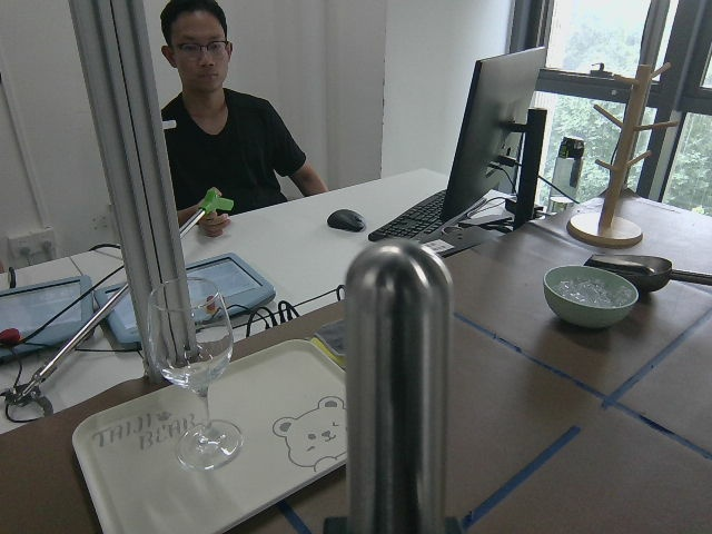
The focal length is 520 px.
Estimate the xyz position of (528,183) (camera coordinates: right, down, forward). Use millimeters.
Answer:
(399, -202, 1198)

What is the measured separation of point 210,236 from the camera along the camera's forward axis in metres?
1.320

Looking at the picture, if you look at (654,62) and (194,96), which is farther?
(194,96)

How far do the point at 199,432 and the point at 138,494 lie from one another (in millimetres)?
89

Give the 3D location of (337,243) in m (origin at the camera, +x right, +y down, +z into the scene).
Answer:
(-0.047, -0.068, 1.297)

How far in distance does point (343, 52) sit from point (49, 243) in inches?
62.69

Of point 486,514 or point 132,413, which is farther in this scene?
point 132,413

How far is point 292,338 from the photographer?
29.54 inches

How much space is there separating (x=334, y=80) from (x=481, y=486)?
2.311 meters

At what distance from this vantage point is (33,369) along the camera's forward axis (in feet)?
2.745

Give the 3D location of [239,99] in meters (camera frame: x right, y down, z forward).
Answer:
(-0.378, -0.552, 1.676)

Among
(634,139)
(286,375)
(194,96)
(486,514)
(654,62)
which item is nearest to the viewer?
(486,514)

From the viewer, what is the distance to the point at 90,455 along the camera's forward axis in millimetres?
551

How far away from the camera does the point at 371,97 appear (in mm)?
2412

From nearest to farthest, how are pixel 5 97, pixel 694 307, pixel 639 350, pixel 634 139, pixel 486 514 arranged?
pixel 486 514 < pixel 639 350 < pixel 694 307 < pixel 634 139 < pixel 5 97

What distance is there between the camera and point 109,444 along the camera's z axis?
0.567m

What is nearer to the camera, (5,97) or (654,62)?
(654,62)

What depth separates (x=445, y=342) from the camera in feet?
0.322

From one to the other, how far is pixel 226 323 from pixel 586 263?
0.717 meters

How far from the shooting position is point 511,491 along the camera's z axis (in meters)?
0.521

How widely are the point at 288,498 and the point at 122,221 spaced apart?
0.337 meters

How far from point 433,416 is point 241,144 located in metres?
1.659

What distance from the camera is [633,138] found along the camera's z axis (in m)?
1.040
